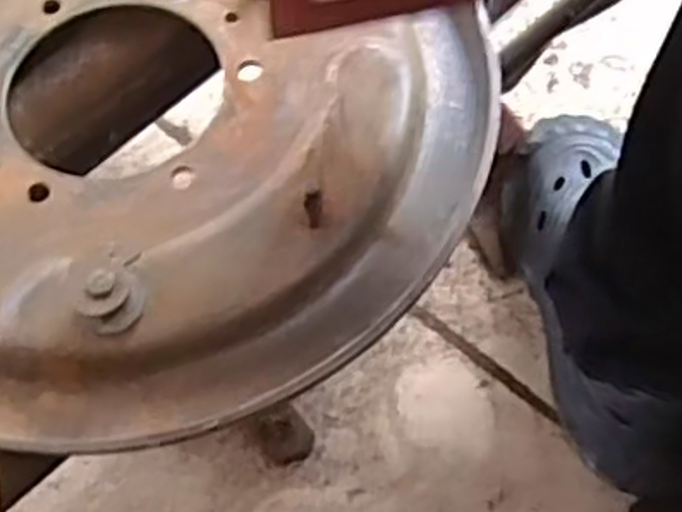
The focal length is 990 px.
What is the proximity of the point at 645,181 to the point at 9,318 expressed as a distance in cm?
36.3

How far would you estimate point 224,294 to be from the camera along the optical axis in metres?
0.354

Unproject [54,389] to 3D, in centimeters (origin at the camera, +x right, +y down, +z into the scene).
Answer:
(-10.3, 4.8, 34.8)

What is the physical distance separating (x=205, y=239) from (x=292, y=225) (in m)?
0.033

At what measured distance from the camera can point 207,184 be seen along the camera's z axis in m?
0.379

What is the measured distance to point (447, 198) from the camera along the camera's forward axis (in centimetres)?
38.4

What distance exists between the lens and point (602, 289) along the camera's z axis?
600 mm

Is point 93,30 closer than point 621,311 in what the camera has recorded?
Yes

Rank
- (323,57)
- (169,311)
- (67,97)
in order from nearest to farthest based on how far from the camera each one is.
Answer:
(169,311) < (323,57) < (67,97)

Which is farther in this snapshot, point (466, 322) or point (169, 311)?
point (466, 322)

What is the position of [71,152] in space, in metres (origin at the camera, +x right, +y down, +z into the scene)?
(-0.128, -0.049, 0.461)

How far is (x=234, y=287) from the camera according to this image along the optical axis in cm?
35.6

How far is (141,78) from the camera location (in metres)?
0.468

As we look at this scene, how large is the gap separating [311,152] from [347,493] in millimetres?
364

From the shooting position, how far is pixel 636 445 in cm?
64.6

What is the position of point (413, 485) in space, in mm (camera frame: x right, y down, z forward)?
(49, 157, 685)

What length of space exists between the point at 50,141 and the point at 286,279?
15.9 centimetres

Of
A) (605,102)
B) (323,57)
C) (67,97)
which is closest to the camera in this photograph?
(323,57)

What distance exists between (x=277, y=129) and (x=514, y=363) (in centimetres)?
38.9

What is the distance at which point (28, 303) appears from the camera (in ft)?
1.139

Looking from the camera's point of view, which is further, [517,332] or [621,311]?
[517,332]

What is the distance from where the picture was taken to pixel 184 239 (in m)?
0.364

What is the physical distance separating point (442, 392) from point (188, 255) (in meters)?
0.387
